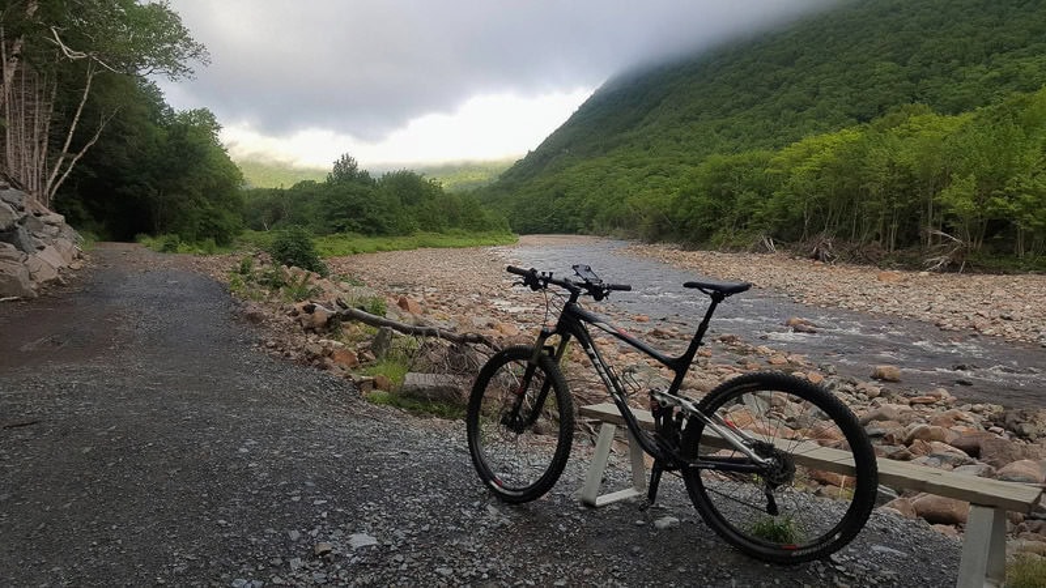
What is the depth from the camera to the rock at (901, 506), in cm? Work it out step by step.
Edge pixels: (882, 506), (917, 517)
Actual size across the line of sight ≈ 30.2 cm
Size in the image = √((917 − 882)² + (517 − 506)²) = 37 px
Focal length ≈ 600 px
Depth = focal length × actual size / size in the image = 600 × 30.2 / 37 = 489.7 cm
